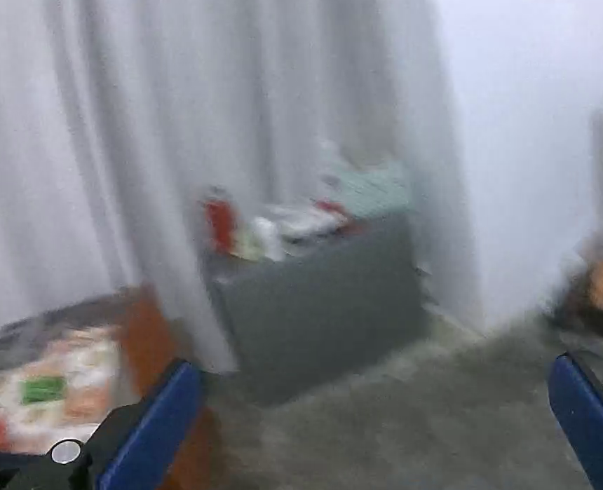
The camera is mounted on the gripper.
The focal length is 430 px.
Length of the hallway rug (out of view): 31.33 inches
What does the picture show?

A blurry view of a room with long pale grey curtains, a dark grey box-like piece of furniture with assorted items on top, a white wall and a grey floor, with blue gripper fingers at the edges.

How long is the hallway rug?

31.33 inches

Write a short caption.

A blurred corner of a room with grey curtains and a cluttered grey stand.

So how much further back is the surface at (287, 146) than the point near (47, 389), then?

32.8 inches more distance.

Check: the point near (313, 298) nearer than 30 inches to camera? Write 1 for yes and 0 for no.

0

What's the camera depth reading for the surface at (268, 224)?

It's roughly 42.9 inches from the lens.

